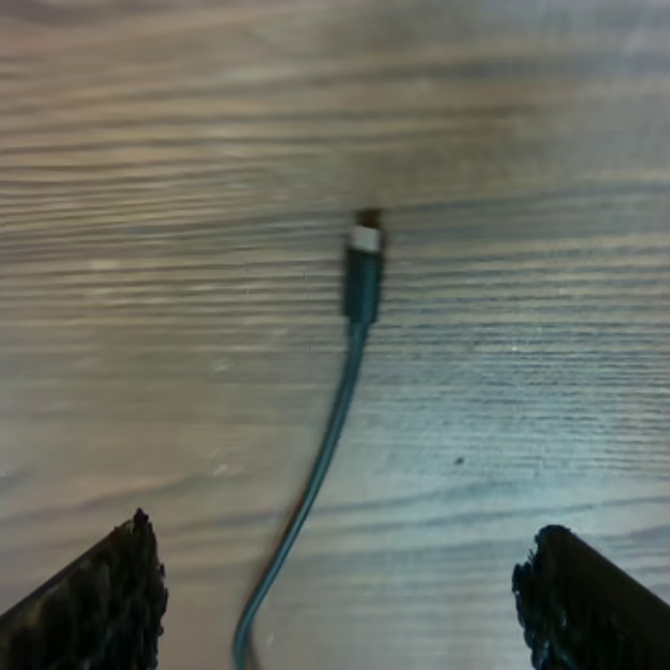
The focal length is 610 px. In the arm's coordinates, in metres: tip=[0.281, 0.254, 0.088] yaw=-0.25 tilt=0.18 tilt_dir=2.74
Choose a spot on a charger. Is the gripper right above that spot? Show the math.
Charger: at (361, 285)
Going straight down, the gripper lands at: (415, 327)
Offset right in the image ≈ -0.015 m
Offset up in the image ≈ 0.015 m
Image right, in the arm's axes = (cos(yaw), sin(yaw)) = (cos(-0.25), sin(-0.25)) = (0.969, -0.247)
Image up, in the arm's axes = (-sin(yaw), cos(yaw)) = (0.247, 0.969)
Move = offset right × image right + offset up × image up = -0.015 × (0.969, -0.247) + 0.015 × (0.247, 0.969) = (-0.011, 0.018) m
Target = tip + move = (0.281, 0.254) + (-0.011, 0.018) = (0.270, 0.272) m
Length of the move = √((-0.011)² + 0.018²) = 0.021 m
Lined up (within 0.02 m)? 0.021 ≥ 0.02, so no
